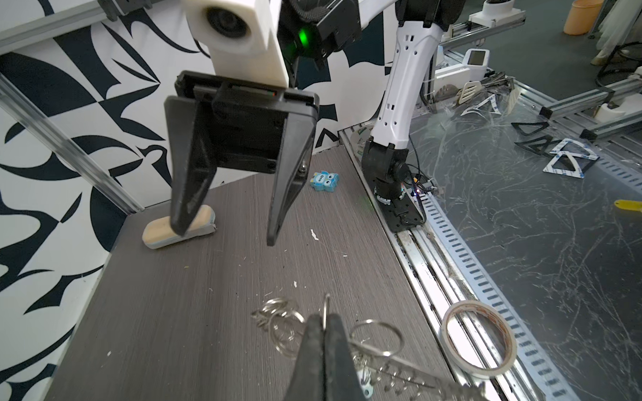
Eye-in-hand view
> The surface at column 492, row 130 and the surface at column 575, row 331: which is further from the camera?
surface at column 492, row 130
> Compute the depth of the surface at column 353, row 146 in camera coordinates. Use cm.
70.3
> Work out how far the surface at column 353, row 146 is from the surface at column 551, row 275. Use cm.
49.5
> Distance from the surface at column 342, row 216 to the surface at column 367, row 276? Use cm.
15.0
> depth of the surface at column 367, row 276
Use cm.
46.8
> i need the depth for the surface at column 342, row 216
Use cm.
57.2
